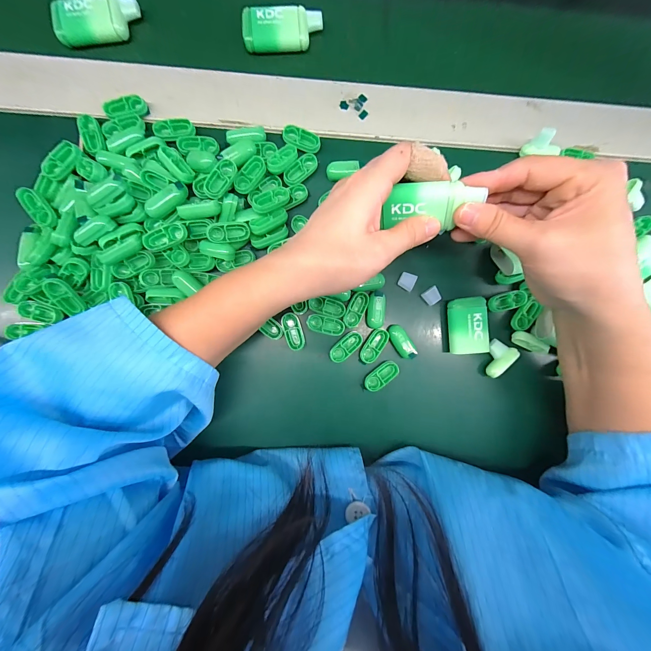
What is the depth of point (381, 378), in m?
0.252
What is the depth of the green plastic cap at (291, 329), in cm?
24.8
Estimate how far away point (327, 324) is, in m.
0.249
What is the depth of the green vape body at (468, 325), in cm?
25.6
